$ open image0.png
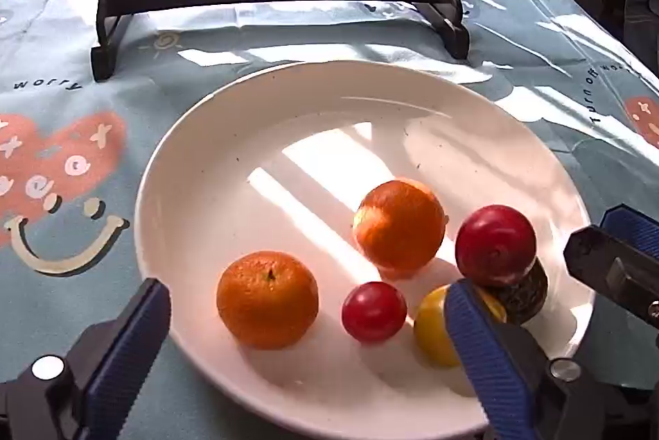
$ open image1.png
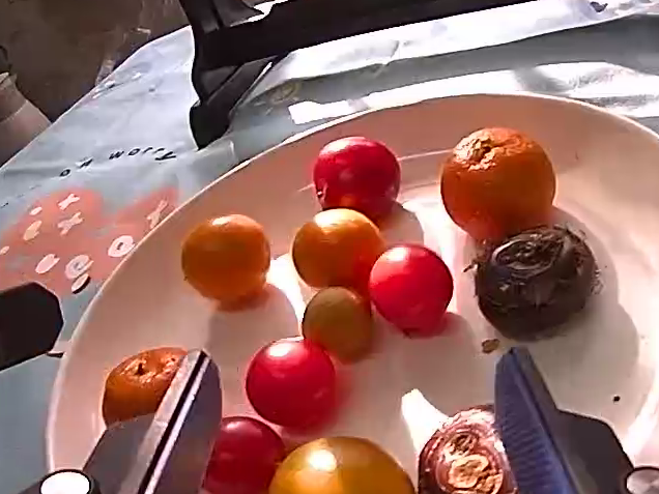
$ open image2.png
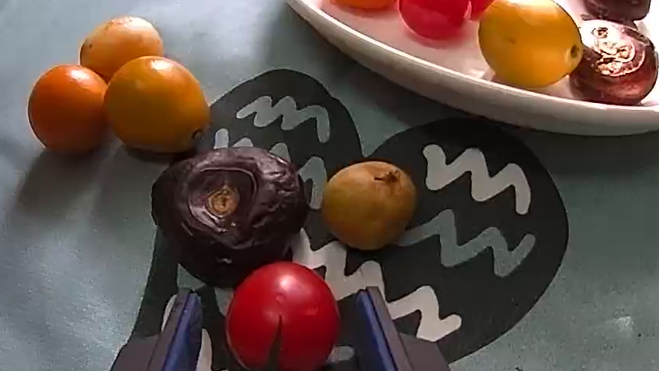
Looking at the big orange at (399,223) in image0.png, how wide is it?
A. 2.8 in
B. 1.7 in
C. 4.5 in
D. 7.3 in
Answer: B
